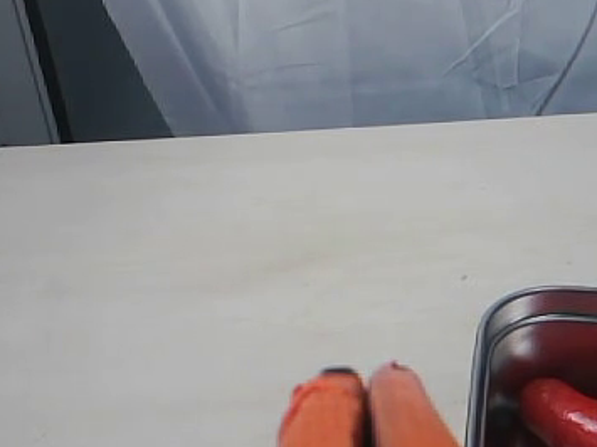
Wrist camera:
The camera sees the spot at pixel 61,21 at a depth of 104 centimetres.
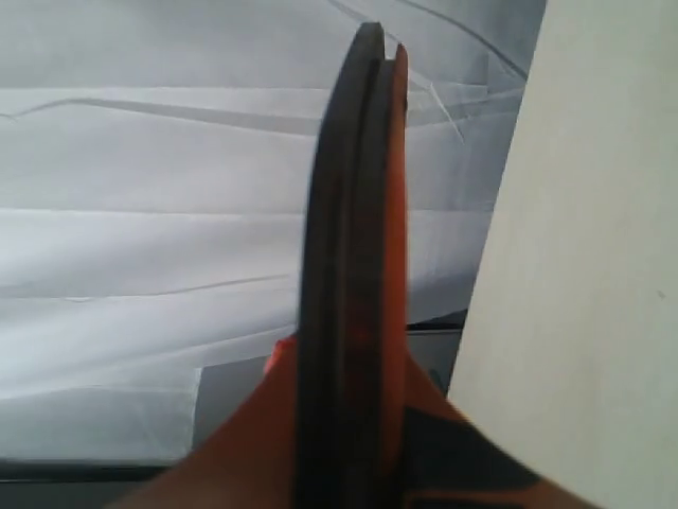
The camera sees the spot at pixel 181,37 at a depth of 54 centimetres.
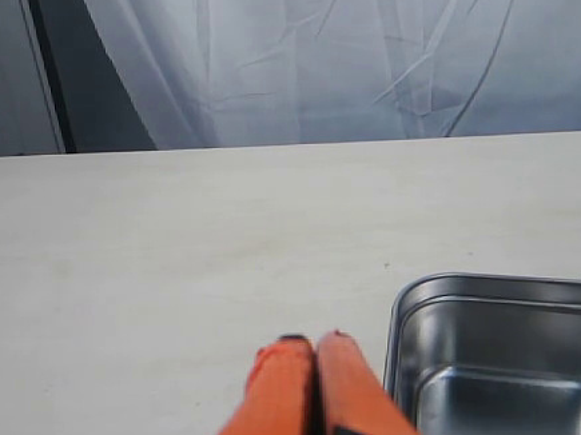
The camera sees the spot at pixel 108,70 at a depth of 81 centimetres.
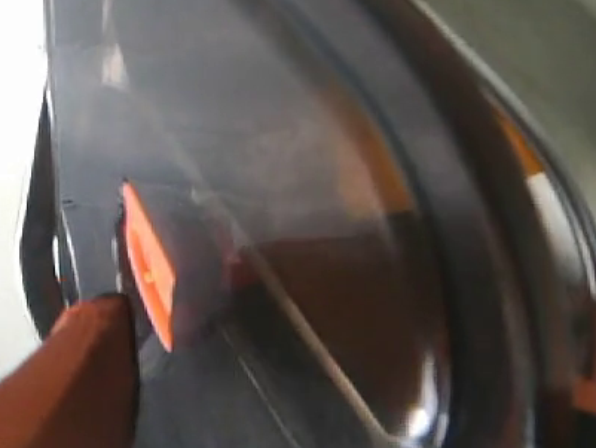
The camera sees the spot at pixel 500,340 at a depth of 8 centimetres.
